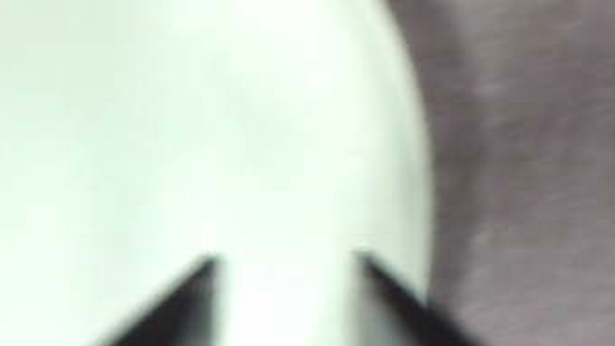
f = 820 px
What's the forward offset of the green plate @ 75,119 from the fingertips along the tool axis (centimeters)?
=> About 10.6 centimeters along the axis.
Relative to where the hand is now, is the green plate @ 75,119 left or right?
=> I'm going with left.
